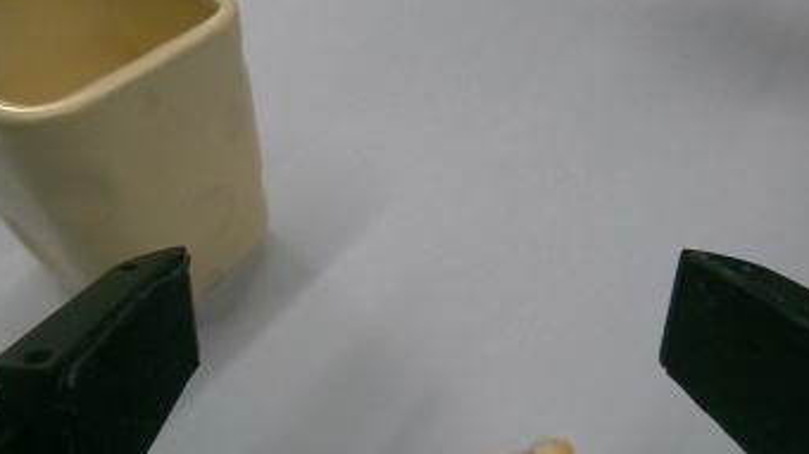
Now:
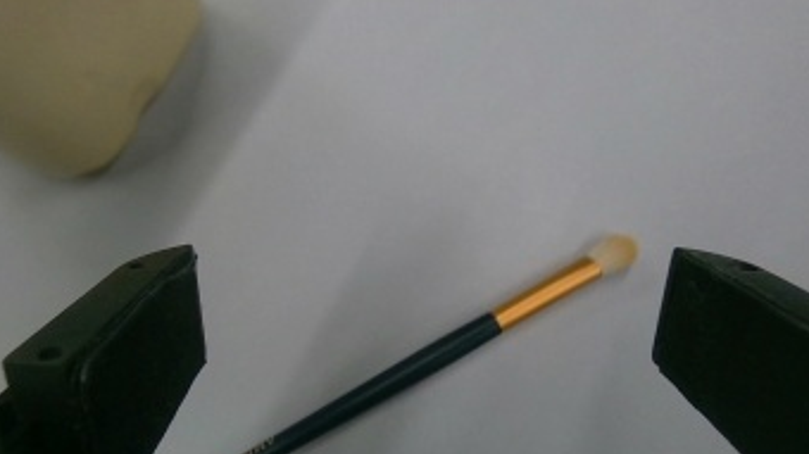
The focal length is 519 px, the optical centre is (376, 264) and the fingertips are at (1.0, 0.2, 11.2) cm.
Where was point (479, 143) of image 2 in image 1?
[455, 351]
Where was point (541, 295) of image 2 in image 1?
out of view
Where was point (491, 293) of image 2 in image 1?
out of view
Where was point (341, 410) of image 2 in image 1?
out of view
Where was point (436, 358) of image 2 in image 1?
out of view
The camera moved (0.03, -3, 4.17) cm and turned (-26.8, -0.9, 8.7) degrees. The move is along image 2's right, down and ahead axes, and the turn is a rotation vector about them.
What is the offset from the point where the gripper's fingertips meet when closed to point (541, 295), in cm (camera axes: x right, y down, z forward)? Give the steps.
Same point in image 1: out of view, so can't triangulate
Estimated depth ≈ 15.1 cm
Right of the camera = (x - centre x) * depth / focal length = (541 - 376) * 15.1 / 519 = 4.8 cm
Down from the camera = (y - centre y) * depth / focal length = (295 - 264) * 15.1 / 519 = 0.9 cm
From the fingertips = (right, down, depth) - fingertips = (4.8, 0.9, 15.1) - (1.0, 0.2, 11.2) = (3.8, 0.7, 3.9) cm
Would closing now pinch that exact spot? no
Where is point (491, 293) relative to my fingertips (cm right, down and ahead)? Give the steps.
Same point in image 1: out of view, so can't triangulate
Estimated depth ≈ 15.8 cm
Right of the camera = (x - centre x) * depth / focal length = (491 - 376) * 15.8 / 519 = 3.5 cm
Down from the camera = (y - centre y) * depth / focal length = (293 - 264) * 15.8 / 519 = 0.9 cm
From the fingertips = (right, down, depth) - fingertips = (3.5, 0.9, 15.8) - (1.0, 0.2, 11.2) = (2.5, 0.7, 4.6) cm
Would closing now pinch that exact spot? no
